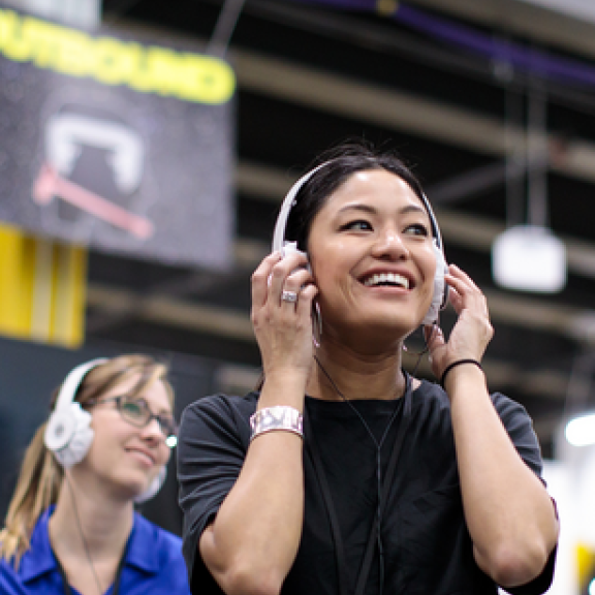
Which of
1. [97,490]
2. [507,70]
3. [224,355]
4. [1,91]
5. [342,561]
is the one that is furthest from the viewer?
[224,355]

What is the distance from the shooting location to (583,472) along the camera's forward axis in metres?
16.0

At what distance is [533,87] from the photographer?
7536 millimetres

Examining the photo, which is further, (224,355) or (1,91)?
(224,355)

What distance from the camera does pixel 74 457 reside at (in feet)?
9.66

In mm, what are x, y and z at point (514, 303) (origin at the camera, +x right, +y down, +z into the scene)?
(2180, 59, 13065)

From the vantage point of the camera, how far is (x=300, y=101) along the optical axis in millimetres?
8901

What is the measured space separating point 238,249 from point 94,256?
1.26m

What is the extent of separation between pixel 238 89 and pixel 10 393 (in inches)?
171

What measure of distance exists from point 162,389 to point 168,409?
0.05 meters

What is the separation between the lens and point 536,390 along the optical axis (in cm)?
1577

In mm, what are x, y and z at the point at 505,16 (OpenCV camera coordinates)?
(1040, -1406, 6557)

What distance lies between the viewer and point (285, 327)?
2.00 meters

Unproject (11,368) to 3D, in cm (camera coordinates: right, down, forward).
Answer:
(-107, 26, 482)

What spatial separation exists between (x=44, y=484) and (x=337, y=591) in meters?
1.36

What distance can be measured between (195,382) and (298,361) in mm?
2860

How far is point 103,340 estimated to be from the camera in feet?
44.5

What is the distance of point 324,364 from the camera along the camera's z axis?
2093mm

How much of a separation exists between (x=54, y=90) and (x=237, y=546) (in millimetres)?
3742

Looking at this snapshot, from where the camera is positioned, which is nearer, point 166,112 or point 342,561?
point 342,561

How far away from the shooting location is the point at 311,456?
1958 mm

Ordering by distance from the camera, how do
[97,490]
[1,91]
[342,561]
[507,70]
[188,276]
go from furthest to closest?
[188,276], [507,70], [1,91], [97,490], [342,561]

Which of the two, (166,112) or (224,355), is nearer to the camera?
(166,112)
